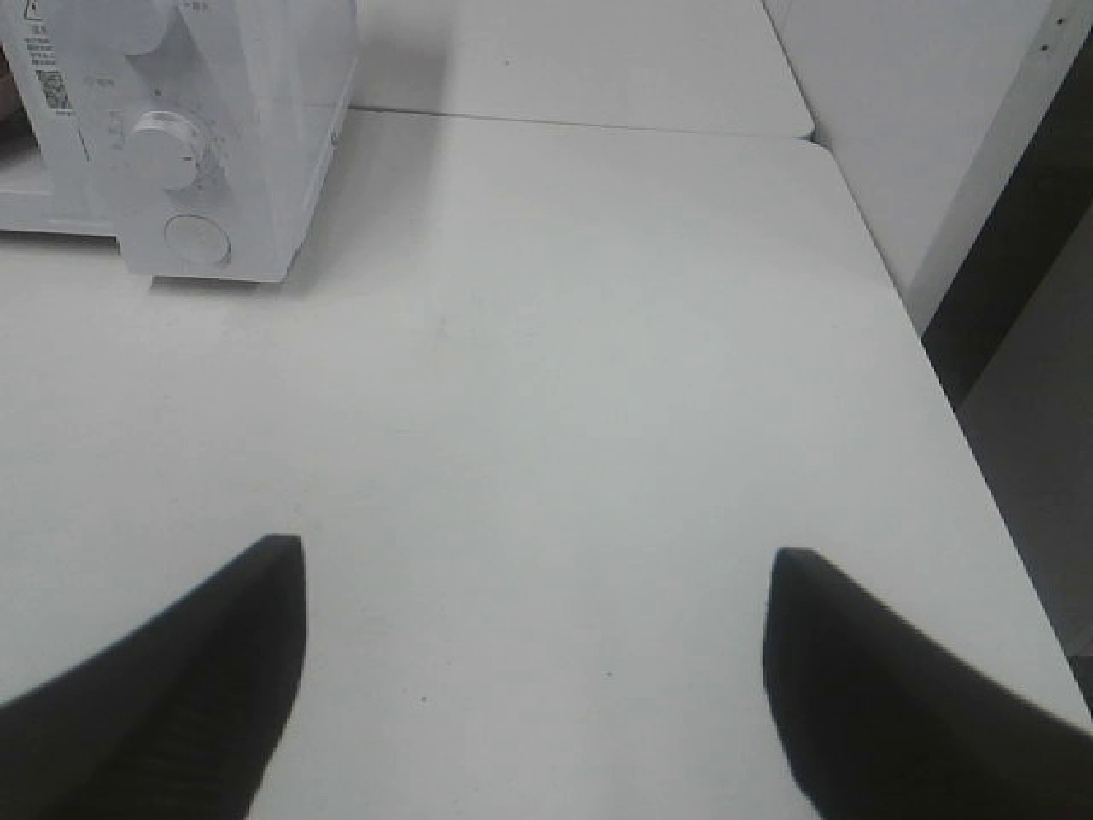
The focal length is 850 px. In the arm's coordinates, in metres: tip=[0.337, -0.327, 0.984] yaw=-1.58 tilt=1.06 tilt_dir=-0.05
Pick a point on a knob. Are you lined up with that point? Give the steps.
Knob: pixel (164, 149)
Spot straight below the gripper: below the image
Gap right in the image ≈ -0.175 m
Gap up in the image ≈ 0.319 m
Image right, in the arm's axes = (cos(yaw), sin(yaw)) = (cos(-1.58), sin(-1.58)) = (-0.009, -1.000)
Image up, in the arm's axes = (-sin(yaw), cos(yaw)) = (1.000, -0.009)
Move = gap right * image right + gap up * image up = -0.175 * (-0.009, -1.000) + 0.319 * (1.000, -0.009) = (0.321, 0.172) m
New position = tip + move = (0.337, -0.327) + (0.321, 0.172) = (0.658, -0.155) m
Distance to move = sqrt(0.321^2 + 0.172^2) = 0.364 m
Lined up (within 0.02 m)? 0.364 >= 0.02, so no
